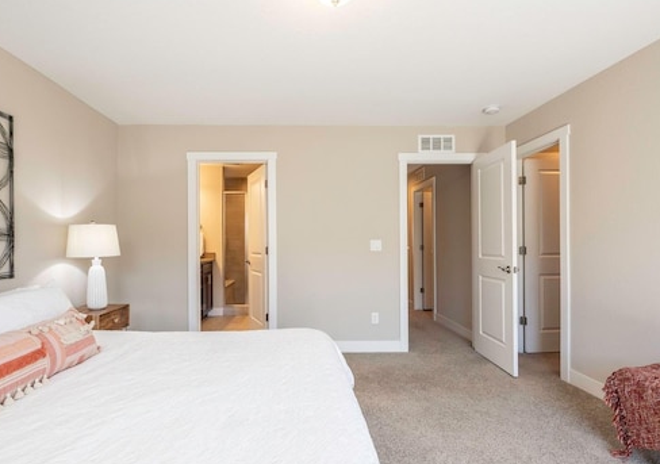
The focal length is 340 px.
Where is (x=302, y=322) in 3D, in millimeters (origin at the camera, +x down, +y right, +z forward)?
(974, -309, 3587)

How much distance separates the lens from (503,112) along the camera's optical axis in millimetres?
3543

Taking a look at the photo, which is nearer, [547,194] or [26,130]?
[26,130]

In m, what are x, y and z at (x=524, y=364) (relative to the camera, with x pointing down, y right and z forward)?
(1.28, 1.84, 3.36)

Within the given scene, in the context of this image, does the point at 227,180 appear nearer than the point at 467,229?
No

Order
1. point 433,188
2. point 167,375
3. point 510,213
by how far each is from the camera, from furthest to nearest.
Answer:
point 433,188
point 510,213
point 167,375

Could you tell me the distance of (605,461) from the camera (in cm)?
185

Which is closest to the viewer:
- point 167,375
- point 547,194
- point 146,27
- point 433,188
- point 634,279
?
point 167,375

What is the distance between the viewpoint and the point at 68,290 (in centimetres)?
256

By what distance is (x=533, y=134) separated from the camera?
3.47 metres

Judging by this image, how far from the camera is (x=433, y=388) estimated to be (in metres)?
2.73

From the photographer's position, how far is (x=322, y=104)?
3180 millimetres

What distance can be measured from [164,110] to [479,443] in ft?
11.7

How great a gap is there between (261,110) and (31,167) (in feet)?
6.05

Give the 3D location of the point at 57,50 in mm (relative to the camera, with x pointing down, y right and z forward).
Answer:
(-1154, -1755, 2171)

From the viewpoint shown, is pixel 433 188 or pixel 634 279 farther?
pixel 433 188

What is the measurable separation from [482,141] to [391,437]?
10.3ft

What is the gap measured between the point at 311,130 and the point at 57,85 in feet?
7.24

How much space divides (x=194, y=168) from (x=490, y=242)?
3.06m

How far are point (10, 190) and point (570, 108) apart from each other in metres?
4.13

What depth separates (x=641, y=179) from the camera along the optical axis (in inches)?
96.8

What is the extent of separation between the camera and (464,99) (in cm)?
317

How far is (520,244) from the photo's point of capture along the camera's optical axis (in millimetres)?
3783
